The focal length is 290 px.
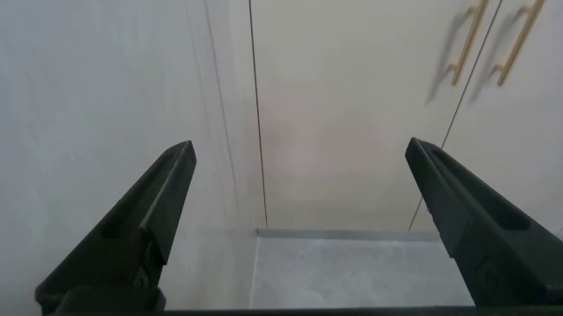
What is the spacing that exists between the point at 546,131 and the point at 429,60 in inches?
12.57

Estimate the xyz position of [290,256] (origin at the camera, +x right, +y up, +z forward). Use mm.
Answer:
(26, -289, 844)

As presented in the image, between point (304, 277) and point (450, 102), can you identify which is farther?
point (304, 277)

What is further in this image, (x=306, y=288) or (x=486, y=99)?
(x=306, y=288)

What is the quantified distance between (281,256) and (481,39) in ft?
2.27

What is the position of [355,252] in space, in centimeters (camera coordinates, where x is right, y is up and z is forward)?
(22.0, -28.1, 85.1)

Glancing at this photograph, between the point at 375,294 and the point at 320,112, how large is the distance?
0.54m

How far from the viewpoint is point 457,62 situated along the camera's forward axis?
0.49 meters

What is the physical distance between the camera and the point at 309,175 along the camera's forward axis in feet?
2.14

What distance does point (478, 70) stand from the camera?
1.640 feet

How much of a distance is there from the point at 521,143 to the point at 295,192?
1.600 feet

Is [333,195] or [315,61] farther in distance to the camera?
[333,195]

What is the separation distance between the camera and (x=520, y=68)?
19.62 inches

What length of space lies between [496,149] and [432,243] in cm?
37.9

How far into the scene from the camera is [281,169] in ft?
2.10

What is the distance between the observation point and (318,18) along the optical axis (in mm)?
442

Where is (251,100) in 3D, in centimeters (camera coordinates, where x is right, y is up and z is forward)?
(-5.5, 10.6, 53.0)

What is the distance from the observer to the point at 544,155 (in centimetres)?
61.4

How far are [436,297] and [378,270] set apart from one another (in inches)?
6.20

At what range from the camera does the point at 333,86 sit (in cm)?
51.5

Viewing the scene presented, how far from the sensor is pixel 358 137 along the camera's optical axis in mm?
585
